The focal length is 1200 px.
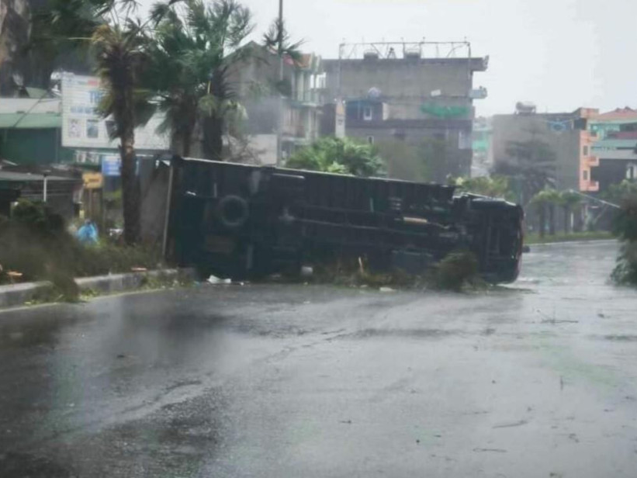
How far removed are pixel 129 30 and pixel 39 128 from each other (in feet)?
81.4

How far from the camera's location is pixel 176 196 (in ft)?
88.9

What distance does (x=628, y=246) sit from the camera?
36.2 metres

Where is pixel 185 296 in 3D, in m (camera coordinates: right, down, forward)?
(-2.30, 1.00, 20.77)

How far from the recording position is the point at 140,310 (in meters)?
17.4

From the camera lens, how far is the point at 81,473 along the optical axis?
6.89 m

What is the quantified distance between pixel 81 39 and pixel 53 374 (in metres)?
18.1

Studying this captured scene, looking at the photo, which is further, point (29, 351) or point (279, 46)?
point (279, 46)

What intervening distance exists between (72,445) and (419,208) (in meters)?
21.3

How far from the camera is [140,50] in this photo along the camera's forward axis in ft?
94.4

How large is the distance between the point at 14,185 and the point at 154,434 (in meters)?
27.4

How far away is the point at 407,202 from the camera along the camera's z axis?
28.4 metres

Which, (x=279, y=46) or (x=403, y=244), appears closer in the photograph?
(x=403, y=244)

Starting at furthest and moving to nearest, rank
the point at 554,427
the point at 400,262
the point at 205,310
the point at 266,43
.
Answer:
1. the point at 266,43
2. the point at 400,262
3. the point at 205,310
4. the point at 554,427

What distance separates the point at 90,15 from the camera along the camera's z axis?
90.9 feet

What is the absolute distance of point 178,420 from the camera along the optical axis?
8.59 m

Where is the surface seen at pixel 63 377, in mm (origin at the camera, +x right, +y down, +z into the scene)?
(-2224, 1207, 10447)

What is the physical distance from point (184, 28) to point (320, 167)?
37.3 feet

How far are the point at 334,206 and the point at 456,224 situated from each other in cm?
318

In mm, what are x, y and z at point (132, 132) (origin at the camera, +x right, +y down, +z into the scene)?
(-4324, -2477, 27849)

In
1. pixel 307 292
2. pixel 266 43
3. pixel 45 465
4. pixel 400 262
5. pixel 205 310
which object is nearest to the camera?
pixel 45 465

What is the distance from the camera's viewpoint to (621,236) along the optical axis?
36.6 m

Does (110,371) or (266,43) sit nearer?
(110,371)
